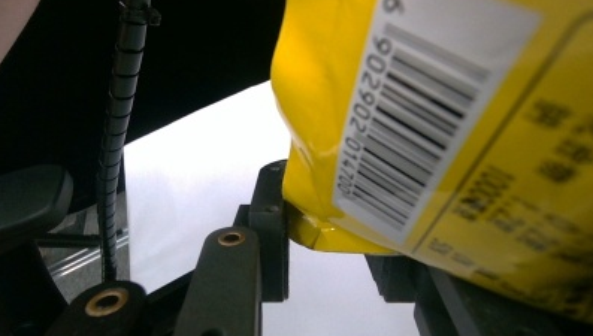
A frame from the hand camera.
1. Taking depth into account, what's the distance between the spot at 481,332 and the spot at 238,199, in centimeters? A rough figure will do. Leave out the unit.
26
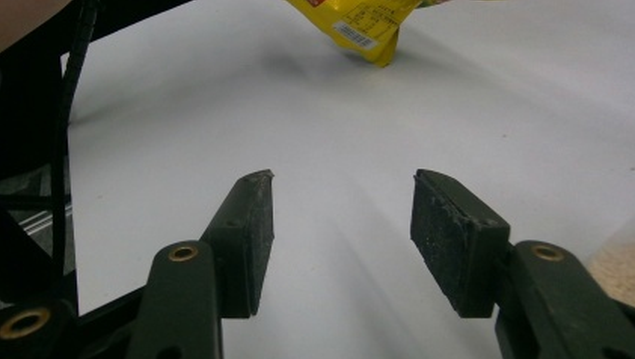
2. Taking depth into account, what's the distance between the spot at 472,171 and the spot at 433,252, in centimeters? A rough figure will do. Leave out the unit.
11
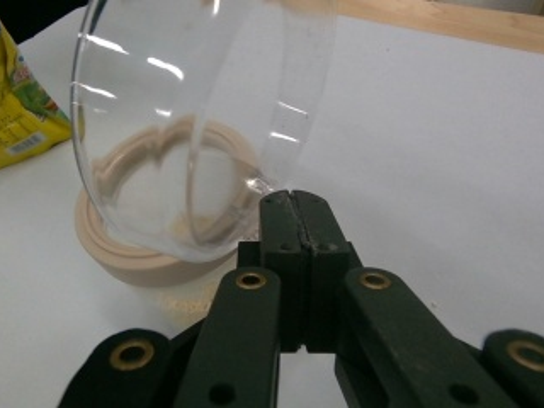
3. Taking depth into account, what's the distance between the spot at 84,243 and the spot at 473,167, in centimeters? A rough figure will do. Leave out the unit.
23
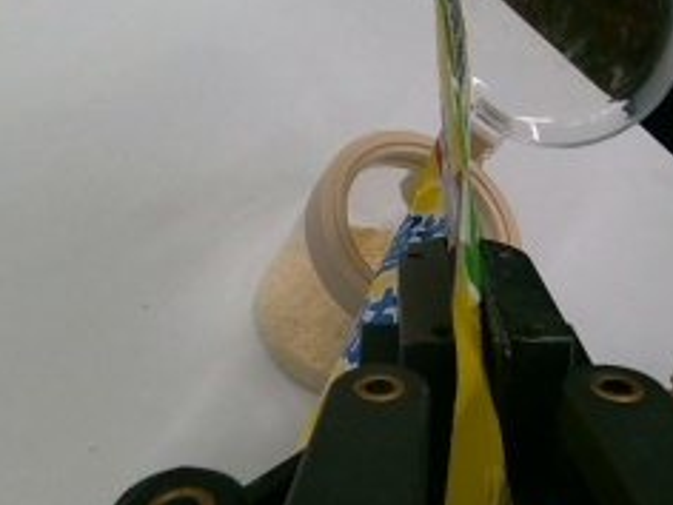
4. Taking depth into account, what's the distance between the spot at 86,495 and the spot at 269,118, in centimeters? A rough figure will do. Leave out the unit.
20
